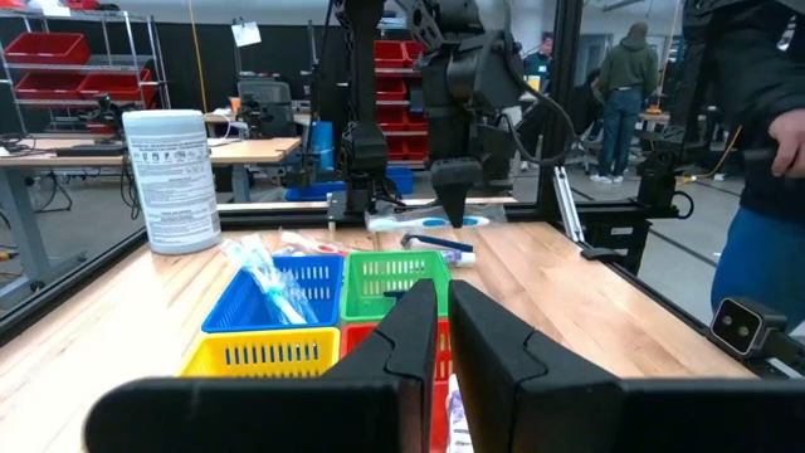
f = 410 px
How far should the hand move laterally to line up with the yellow basket at (292, 352)?
(a) right 0.104 meters (b) left 0.104 meters
b
Tell me whether the hand should shift up or down, as the wrist camera sees it, to point at the blue basket at (242, 313).
(a) up (b) down
b
in gripper frame, up/down to the yellow basket at (292, 352)?
(a) down 0.152 meters (b) up 0.152 meters
a
How big is the gap between the gripper tips and the green basket at (381, 271)?
(a) 0.095 meters (b) 0.788 meters (c) 0.192 meters (d) 0.389 meters
d
how far left or right do the fingers have to go to be in line with the blue basket at (242, 313)
(a) left 0.171 meters (b) right 0.171 meters
a
